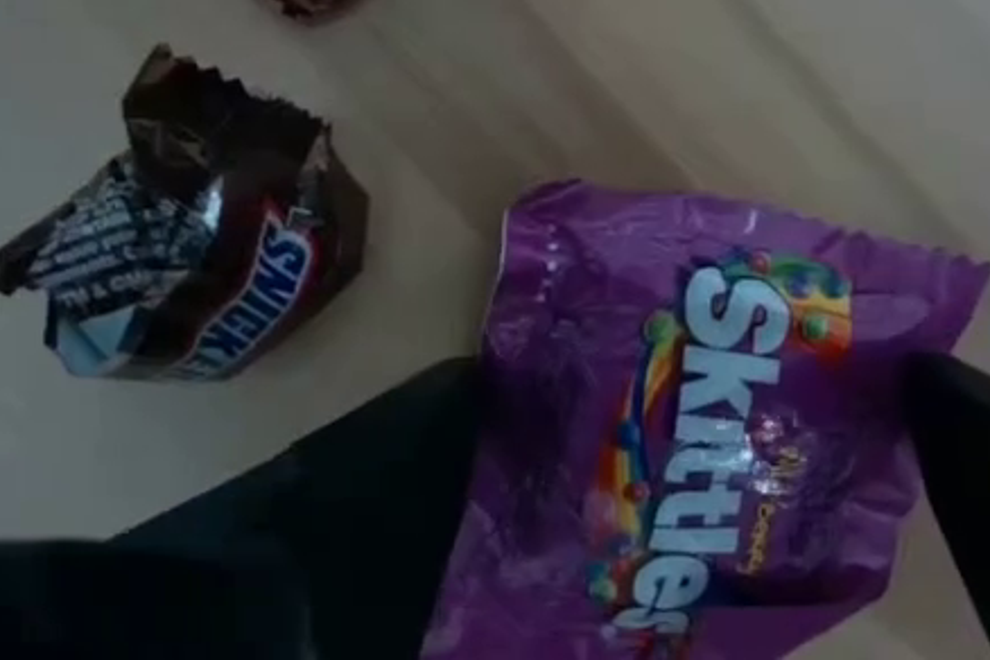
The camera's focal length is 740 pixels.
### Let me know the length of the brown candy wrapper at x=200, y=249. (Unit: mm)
I'd guess 36 mm.

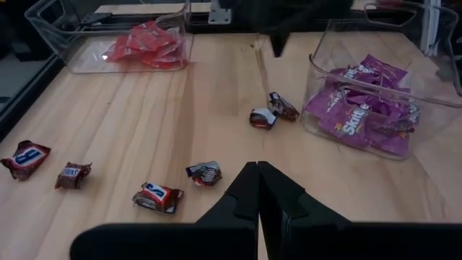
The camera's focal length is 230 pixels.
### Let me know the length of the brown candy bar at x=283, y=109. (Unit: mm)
I'd guess 50 mm.

